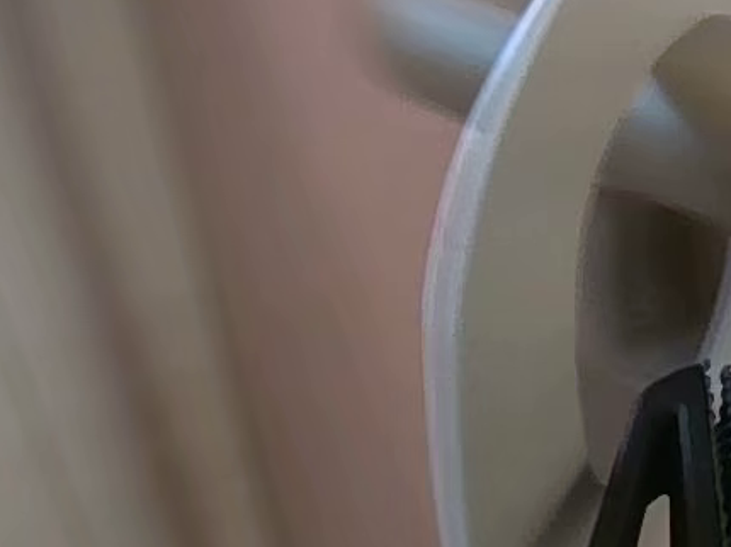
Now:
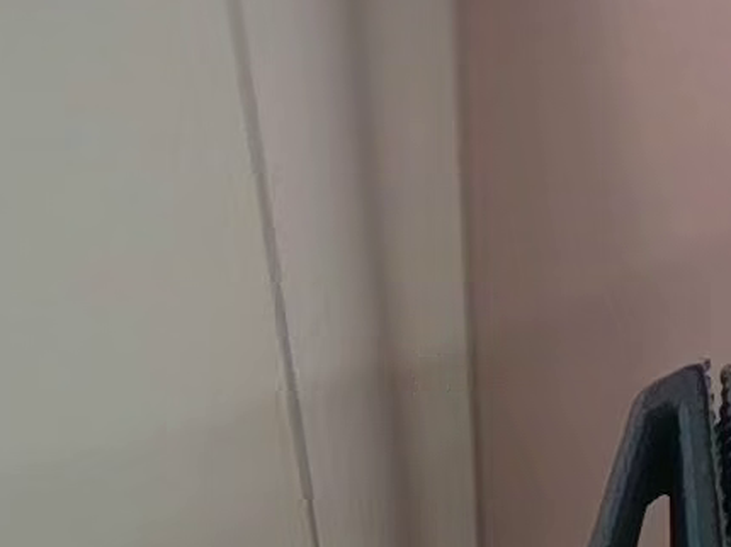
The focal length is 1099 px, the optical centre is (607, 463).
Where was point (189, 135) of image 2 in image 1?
out of view
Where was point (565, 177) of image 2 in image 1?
[248, 116]
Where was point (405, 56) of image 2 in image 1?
[86, 8]
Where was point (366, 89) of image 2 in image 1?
[45, 44]
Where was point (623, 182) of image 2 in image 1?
[290, 117]
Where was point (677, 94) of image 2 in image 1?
[310, 31]
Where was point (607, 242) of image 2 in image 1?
[292, 175]
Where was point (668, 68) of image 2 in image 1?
[298, 7]
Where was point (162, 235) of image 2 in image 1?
out of view
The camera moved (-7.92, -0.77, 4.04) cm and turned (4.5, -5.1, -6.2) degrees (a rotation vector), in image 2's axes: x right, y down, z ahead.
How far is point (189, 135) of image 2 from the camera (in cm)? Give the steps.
Match in image 1: out of view, so can't triangulate
Estimated depth ~ 40.0 cm
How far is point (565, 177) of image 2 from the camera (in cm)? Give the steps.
Match in image 1: (248, 116)
Lens distortion: small
Without the rotation = (248, 116) rotated by (-4.5, 5.1, 6.2) degrees = (393, 186)
Parallax in x = 393 - 565 = -172 px
Pixels from centre = 393 - 607 = -214 px
Depth = (focal length * move right - pixels from centre * move ahead) / parallax = (1099 * (-7.92) - (-214) * 4.04) / (-172) = (-8704.08 - (-864.56)) / (-172) = -7839.52 / (-172) = 45.6 cm
